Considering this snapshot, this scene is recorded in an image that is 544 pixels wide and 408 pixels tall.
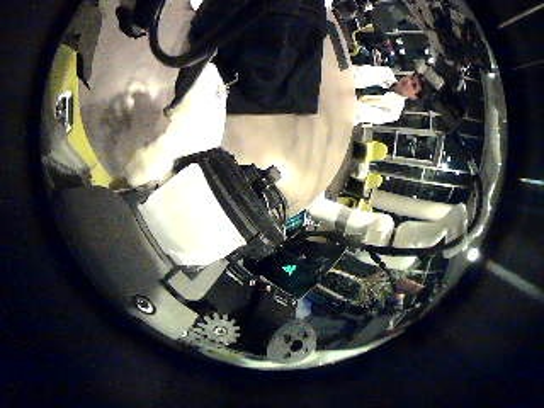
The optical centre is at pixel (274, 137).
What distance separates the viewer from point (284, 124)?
26.0 centimetres

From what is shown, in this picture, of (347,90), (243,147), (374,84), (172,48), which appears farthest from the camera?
(374,84)

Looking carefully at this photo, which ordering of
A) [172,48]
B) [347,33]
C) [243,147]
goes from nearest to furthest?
[172,48], [243,147], [347,33]

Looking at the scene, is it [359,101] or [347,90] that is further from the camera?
[359,101]

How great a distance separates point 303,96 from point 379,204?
14.001 ft

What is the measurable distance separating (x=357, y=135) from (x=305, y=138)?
11.216 ft

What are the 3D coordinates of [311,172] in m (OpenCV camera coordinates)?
(0.105, 0.097, 0.343)

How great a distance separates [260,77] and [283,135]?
0.12m

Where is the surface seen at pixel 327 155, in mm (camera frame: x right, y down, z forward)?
(172, 58, 397)

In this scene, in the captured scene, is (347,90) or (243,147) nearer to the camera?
(243,147)

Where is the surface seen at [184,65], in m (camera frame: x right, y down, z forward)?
(-0.076, -0.061, 0.085)

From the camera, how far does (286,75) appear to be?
221 mm

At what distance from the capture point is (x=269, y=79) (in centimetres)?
19.7

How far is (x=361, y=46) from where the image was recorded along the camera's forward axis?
5.278 ft

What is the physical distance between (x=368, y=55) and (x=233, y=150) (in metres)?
2.68

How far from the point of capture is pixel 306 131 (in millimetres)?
311

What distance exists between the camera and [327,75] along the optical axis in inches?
14.62

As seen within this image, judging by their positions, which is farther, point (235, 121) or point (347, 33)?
point (347, 33)

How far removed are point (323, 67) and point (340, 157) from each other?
1.136ft

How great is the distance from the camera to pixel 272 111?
0.760ft

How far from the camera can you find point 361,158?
2598 millimetres

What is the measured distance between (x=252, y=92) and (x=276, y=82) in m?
0.05

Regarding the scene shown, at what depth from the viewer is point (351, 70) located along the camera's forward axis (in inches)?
21.53
